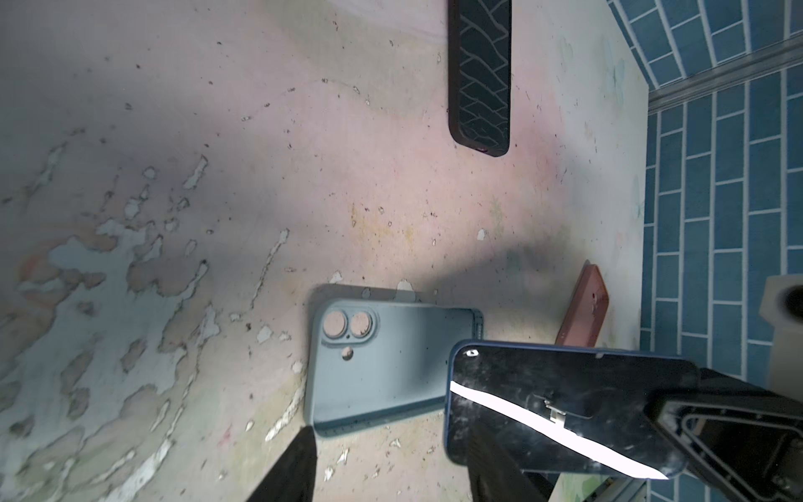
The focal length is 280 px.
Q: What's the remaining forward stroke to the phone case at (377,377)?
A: Around 77 mm
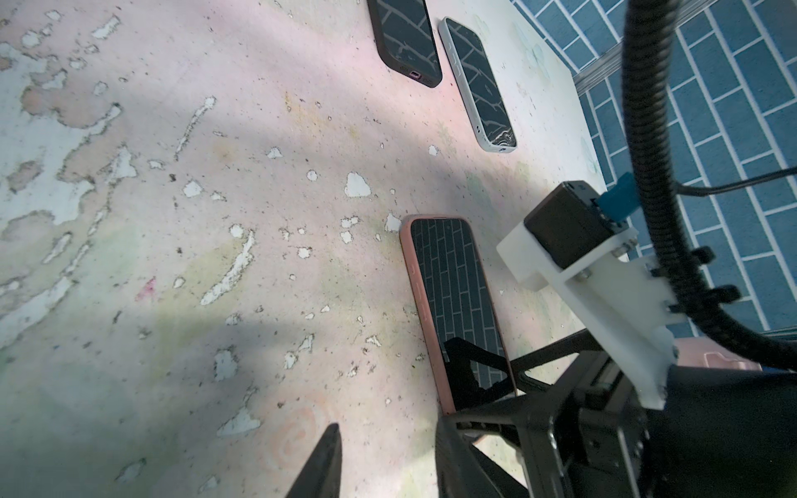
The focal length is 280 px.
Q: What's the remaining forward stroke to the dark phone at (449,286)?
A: Around 117 mm
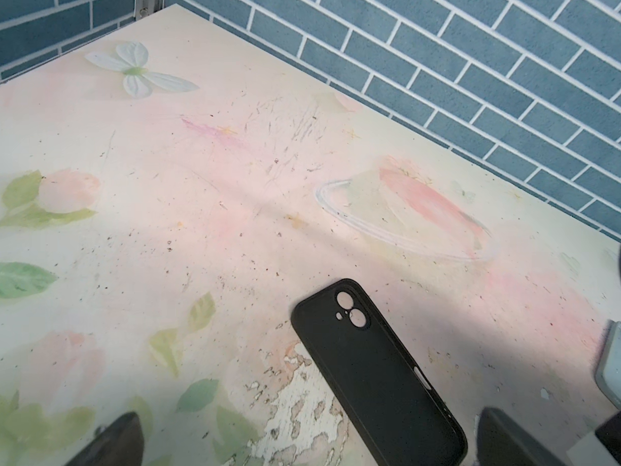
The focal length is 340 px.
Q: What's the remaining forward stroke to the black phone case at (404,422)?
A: Around 104 mm
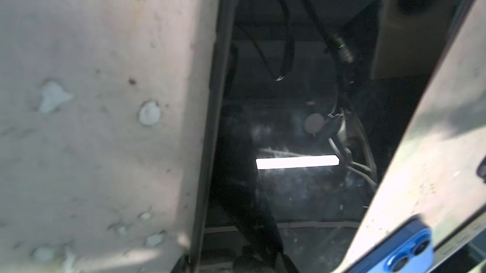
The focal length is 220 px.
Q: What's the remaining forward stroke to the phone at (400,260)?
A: Around 36 mm
